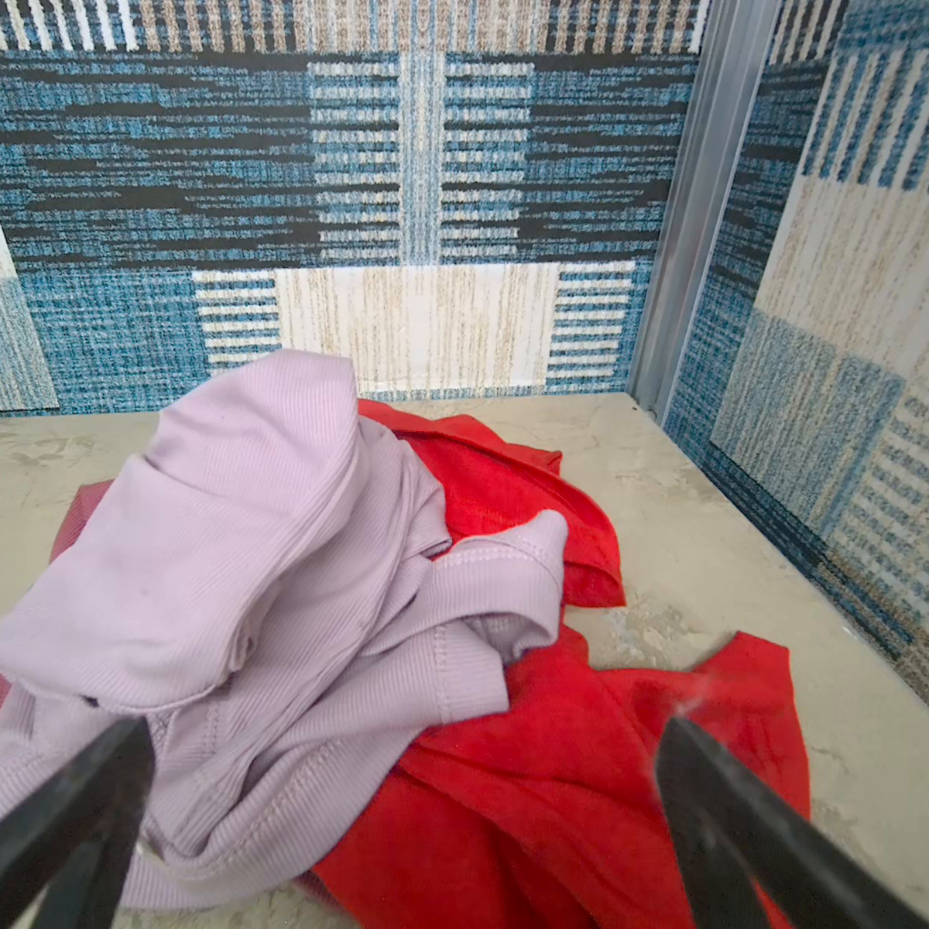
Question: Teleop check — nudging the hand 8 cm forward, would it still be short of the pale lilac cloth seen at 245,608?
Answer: No

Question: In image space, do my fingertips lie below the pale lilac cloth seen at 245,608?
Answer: Yes

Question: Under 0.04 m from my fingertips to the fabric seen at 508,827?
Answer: No

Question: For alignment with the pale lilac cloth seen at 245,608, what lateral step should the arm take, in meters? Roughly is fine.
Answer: 0.05 to the left

